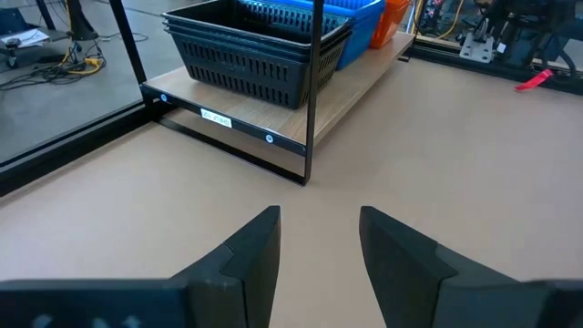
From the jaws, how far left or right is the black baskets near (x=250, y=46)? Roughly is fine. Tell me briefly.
Probably 5 centimetres to the left.

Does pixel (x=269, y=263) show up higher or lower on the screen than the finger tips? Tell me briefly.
In the image, pixel (x=269, y=263) appears lower than the finger tips.

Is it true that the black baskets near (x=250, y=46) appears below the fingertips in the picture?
No.

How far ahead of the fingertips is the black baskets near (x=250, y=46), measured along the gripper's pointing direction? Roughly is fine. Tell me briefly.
Estimated 18 centimetres.

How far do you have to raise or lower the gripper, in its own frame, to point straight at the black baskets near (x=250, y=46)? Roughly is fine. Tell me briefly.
The black baskets near (x=250, y=46) is 7 centimetres up.

